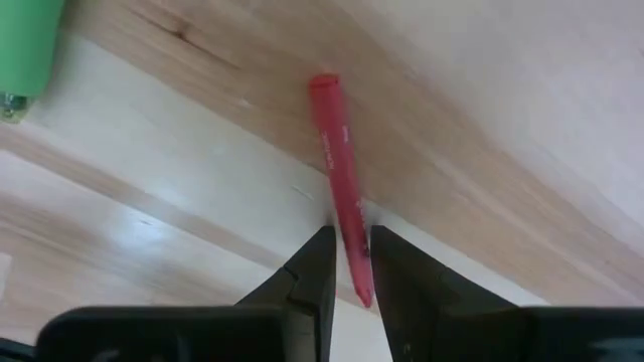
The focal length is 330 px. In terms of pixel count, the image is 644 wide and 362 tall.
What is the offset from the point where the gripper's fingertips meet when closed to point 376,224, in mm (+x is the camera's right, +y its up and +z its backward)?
(8, 5, 0)

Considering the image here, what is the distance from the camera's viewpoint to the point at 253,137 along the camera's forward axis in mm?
91

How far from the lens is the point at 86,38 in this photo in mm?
77

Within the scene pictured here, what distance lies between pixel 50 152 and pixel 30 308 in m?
0.079

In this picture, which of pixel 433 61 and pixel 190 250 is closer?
pixel 433 61

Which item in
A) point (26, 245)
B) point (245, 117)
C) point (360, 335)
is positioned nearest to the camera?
point (245, 117)

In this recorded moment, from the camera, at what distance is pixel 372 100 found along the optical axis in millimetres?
86

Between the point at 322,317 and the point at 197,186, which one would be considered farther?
the point at 197,186

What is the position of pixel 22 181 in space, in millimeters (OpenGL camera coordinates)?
(-91, 1, -97)

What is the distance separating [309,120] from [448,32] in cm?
4.0

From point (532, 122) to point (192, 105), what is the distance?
3.68 inches

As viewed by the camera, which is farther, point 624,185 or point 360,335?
point 360,335

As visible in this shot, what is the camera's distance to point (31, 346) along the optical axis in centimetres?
14.3

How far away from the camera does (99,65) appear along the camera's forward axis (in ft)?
0.263

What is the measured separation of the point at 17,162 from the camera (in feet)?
0.308

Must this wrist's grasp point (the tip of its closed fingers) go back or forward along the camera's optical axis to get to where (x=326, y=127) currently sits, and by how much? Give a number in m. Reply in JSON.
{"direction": "back", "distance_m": 0.022}

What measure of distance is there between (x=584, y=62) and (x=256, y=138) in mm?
88

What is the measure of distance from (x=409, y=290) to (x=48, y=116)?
103 millimetres

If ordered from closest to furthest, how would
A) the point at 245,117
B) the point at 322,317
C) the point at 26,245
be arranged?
1. the point at 322,317
2. the point at 245,117
3. the point at 26,245

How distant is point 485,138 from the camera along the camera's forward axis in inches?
3.66

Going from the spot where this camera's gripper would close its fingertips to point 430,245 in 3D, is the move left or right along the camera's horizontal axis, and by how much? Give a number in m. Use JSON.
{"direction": "right", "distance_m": 0.028}

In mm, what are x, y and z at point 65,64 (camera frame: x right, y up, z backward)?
(-63, 29, -80)

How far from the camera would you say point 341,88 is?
0.085 meters

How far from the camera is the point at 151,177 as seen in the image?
0.098 metres

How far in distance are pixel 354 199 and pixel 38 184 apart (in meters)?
0.096

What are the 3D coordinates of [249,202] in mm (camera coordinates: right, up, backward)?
(-23, -6, -103)

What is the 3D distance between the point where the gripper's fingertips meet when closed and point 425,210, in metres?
0.025
